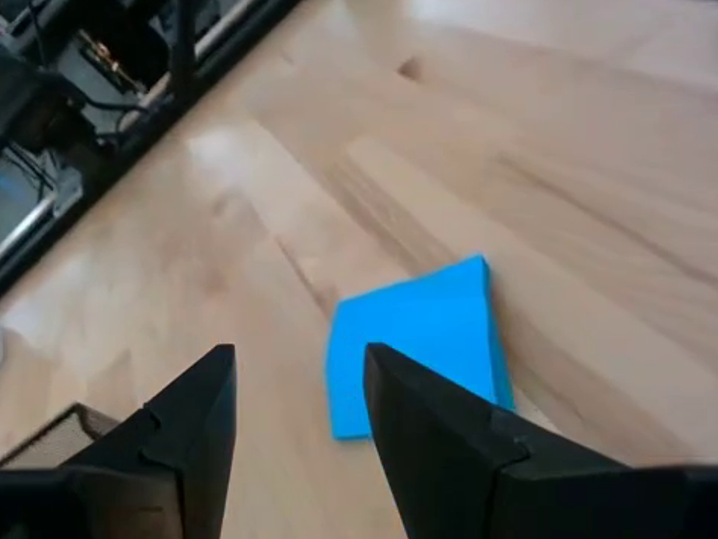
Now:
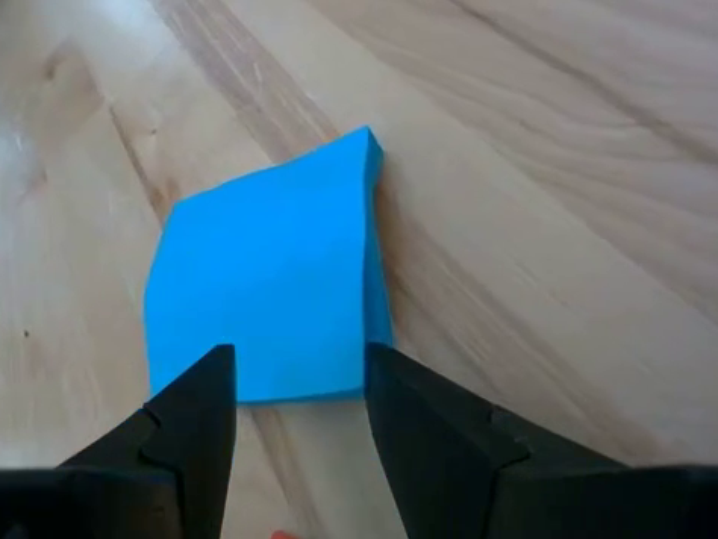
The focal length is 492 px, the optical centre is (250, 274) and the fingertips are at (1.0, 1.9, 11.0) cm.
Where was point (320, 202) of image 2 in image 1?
[452, 302]
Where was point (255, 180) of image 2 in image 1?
[398, 288]
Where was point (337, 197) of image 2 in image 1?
[463, 299]
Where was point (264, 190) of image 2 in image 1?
[406, 294]
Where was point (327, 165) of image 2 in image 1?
[452, 279]
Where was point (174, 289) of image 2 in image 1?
[349, 359]
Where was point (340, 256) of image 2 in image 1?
[469, 335]
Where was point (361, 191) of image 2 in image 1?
[481, 295]
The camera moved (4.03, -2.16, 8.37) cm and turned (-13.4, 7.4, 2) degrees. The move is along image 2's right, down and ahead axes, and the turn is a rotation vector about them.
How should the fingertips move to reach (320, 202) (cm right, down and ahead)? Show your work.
In image 1: (452, 302)
Lens distortion: small
Without the rotation = (452, 302) rotated by (13.4, -7.4, -2) degrees = (382, 181)
Parallax in x = 382 - 320 = 62 px
Pixels from centre = 382 - 250 = 132 px
Depth = (focal length * move right - pixels from centre * move ahead) / parallax = (492 * 4.03 - 132 * 8.37) / 62 = (1982.76 - 1104.84) / 62 = 877.92 / 62 = 14.2 cm
Right of the camera = (x - centre x) * depth / focal length = (320 - 250) * 14.2 / 492 = 2.0 cm
Down from the camera = (y - centre y) * depth / focal length = (202 - 274) * 14.2 / 492 = -2.1 cm
From the fingertips = (right, down, depth) - fingertips = (2.0, -2.1, 14.2) - (1.0, 1.9, 11.0) = (1.0, -4.0, 3.2) cm
Would closing now pinch that exact spot? no
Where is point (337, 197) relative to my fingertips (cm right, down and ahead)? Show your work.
In image 1: (463, 299)
Lens distortion: small
Without the rotation = (463, 299) rotated by (13.4, -7.4, -2) degrees = (393, 178)
Parallax in x = 393 - 337 = 56 px
Pixels from centre = 393 - 250 = 143 px
Depth = (focal length * move right - pixels from centre * move ahead) / parallax = (492 * 4.03 - 143 * 8.37) / 56 = (1982.76 - 1196.91) / 56 = 785.85 / 56 = 14.0 cm
Right of the camera = (x - centre x) * depth / focal length = (337 - 250) * 14.0 / 492 = 2.5 cm
Down from the camera = (y - centre y) * depth / focal length = (197 - 274) * 14.0 / 492 = -2.2 cm
From the fingertips = (right, down, depth) - fingertips = (2.5, -2.2, 14.0) - (1.0, 1.9, 11.0) = (1.5, -4.1, 3.0) cm
Would closing now pinch that exact spot? no
